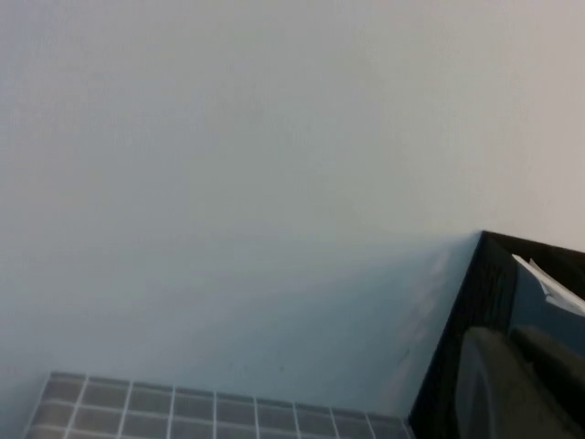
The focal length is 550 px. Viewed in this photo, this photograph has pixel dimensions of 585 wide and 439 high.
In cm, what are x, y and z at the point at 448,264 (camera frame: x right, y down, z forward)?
(18.8, 3.9, 65.8)

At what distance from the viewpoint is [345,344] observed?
0.681 m

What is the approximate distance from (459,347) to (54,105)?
0.506 m

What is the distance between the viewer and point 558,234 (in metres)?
0.663

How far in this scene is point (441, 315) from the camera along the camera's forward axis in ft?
2.246

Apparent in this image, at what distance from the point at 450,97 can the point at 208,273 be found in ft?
1.056

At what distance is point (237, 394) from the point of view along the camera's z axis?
684 mm

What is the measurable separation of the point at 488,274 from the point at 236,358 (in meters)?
0.307

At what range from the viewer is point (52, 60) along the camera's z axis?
1.709ft

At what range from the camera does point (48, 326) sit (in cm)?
61.7

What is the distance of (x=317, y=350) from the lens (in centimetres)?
67.9

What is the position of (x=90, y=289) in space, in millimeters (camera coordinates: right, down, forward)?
(-216, 63, 608)

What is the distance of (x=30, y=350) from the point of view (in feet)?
2.049

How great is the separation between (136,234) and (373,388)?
1.165ft

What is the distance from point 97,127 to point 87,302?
0.638 feet

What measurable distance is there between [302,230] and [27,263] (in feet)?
0.960

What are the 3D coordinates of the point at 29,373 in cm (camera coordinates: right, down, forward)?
(-29.4, 16.1, 63.5)

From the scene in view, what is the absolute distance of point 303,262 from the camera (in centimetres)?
63.1
